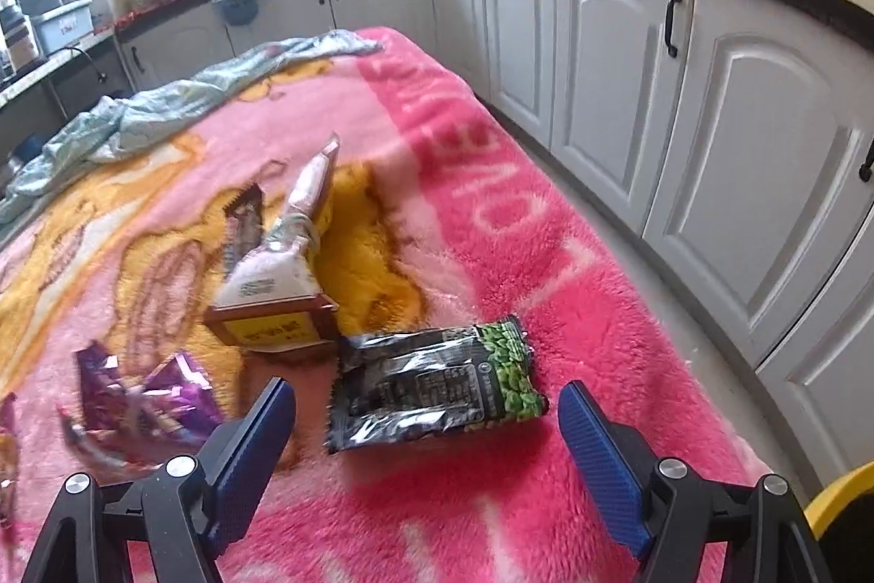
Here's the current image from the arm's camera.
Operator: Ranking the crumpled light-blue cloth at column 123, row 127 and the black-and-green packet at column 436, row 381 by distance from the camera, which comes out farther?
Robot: The crumpled light-blue cloth, I'd say.
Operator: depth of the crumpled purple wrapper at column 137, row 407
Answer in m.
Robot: Depth: 0.128 m.
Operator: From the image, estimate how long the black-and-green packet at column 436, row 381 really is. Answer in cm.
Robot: Best guess, 7.7 cm.
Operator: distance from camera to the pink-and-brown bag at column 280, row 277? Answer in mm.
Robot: Somewhere near 156 mm.
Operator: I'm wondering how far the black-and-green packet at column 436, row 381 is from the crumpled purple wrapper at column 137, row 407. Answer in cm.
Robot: Approximately 12.5 cm.
